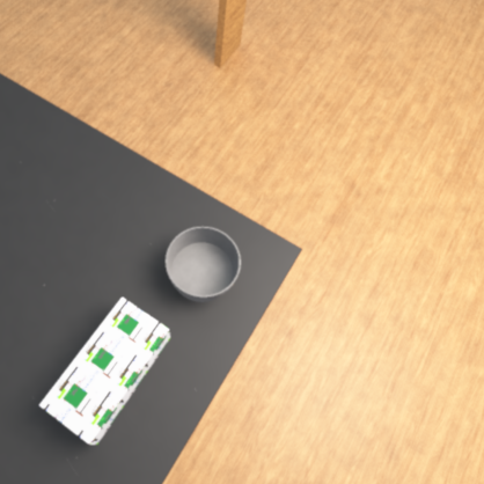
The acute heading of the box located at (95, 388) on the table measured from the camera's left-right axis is 59 deg.
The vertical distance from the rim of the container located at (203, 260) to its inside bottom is 5.6 cm.
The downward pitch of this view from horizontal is 66 deg.
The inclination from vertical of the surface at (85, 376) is 90 deg.
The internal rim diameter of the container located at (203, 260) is 13.3 cm.
